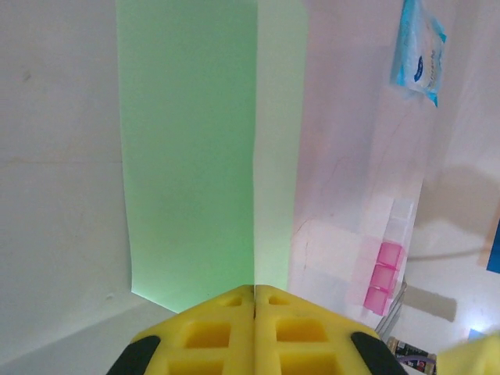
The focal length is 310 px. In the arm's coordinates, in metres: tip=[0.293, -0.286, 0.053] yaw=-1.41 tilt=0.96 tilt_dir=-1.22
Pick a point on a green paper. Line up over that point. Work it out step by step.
Green paper: pixel (186, 51)
Going straight down, the gripper lands at: (176, 265)
Gap right in the image: about 0.011 m
Gap up in the image: about 0.074 m
Image right, in the arm's axes = (cos(yaw), sin(yaw)) = (cos(-1.41), sin(-1.41)) = (0.160, -0.987)
Image up, in the arm's axes = (-sin(yaw), cos(yaw)) = (0.987, 0.160)
Move = gap right * image right + gap up * image up = 0.011 * (0.160, -0.987) + 0.074 * (0.987, 0.160) = (0.075, 0.001) m
Target = tip + move = (0.293, -0.286) + (0.075, 0.001) = (0.368, -0.285) m
Distance to move = sqrt(0.075^2 + 0.001^2) = 0.075 m
Lined up to begin with (within 0.02 m)? 0.075 >= 0.02, so no
